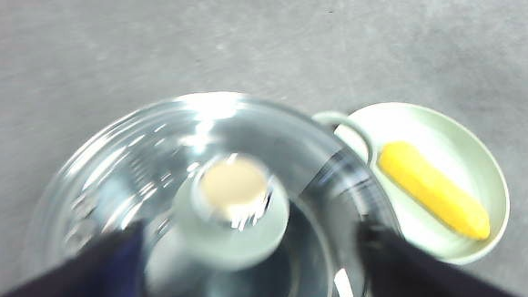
### How far into the scene is the lid at (249,198), counting from the camera? Reply in plain English.
About 22.9 centimeters.

### Measured only along the gripper's pointing direction, how far away from the fingertips is the corn at (401,161)? Reply in plain English.
30.0 centimeters.

### am I lined up on the lid at (249,198) to within 2 centimeters
Answer yes or no.
No

### Should you shift left or right to be lined up with the corn at (401,161)? Reply in plain English.
The answer is right.

